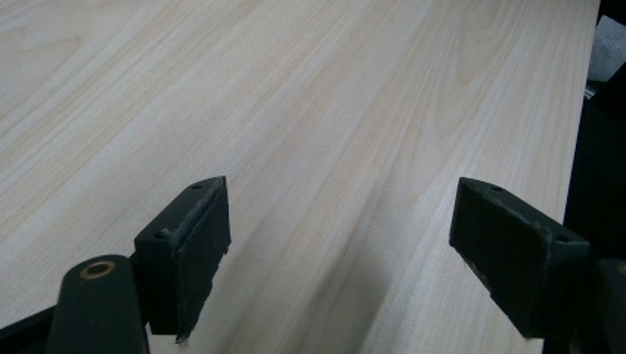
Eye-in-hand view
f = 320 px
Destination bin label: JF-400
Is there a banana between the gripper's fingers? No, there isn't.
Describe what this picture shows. Two dark gripper fingers are held open above a pale surface with a wood-grain pattern, with nothing between them.
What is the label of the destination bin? JF-400
From this vantage point, how far off is the tabletop located at (x=318, y=111)? Roughly is fine. Answer in a sentence. The tabletop located at (x=318, y=111) is at a depth of 15 cm.
Next: the point at (x=90, y=223) or the point at (x=510, y=18), which is closer to the camera? Answer in a sentence. Depth-wise, of the point at (x=90, y=223) and the point at (x=510, y=18), the nearer is the point at (x=90, y=223).
